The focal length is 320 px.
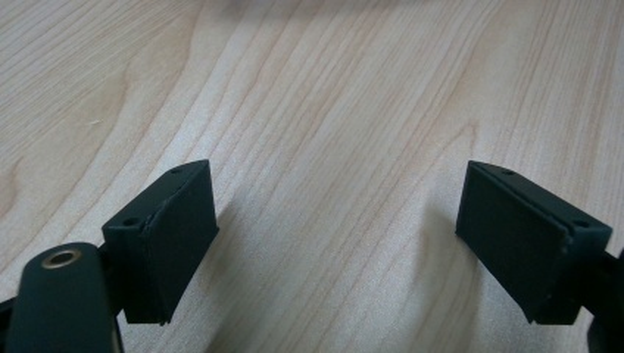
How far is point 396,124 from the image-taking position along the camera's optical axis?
4.75 inches

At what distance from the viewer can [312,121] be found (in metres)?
0.121

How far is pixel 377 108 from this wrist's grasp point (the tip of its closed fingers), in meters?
0.035

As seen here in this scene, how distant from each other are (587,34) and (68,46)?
0.758ft

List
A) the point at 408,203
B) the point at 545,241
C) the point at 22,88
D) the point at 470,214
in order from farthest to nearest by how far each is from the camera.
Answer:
the point at 22,88, the point at 408,203, the point at 470,214, the point at 545,241

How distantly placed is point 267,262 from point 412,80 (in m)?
0.092

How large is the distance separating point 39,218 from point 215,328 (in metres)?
0.070

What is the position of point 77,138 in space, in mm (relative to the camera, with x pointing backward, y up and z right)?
(-117, 14, -87)

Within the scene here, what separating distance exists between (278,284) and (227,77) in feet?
0.279

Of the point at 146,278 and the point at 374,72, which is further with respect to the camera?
the point at 374,72

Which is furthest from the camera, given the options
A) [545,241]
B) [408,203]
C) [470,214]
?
[408,203]

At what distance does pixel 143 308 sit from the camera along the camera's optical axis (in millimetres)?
66

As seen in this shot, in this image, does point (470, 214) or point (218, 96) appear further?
point (218, 96)

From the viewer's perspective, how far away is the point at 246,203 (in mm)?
106

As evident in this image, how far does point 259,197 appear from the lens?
107 millimetres

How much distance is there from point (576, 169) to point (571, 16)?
3.36 inches

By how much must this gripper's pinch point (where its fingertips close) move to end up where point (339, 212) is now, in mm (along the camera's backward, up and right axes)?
(6, -10, -1)

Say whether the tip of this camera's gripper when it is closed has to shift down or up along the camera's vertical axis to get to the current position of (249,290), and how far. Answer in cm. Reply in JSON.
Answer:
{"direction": "down", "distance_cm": 3.2}

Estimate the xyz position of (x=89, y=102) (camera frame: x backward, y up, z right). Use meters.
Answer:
(-0.125, 0.029, -0.088)

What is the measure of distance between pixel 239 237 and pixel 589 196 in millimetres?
119

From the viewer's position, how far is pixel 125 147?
0.116 m

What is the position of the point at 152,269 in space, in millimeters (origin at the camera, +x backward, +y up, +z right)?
(-63, -19, -32)

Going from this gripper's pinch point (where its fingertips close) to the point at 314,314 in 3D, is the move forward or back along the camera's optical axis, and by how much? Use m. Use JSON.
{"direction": "back", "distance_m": 0.020}

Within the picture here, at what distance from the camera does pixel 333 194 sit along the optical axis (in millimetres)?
108

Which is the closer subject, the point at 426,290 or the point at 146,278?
the point at 146,278

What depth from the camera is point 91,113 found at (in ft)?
0.401

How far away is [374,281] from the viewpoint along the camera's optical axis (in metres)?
0.095
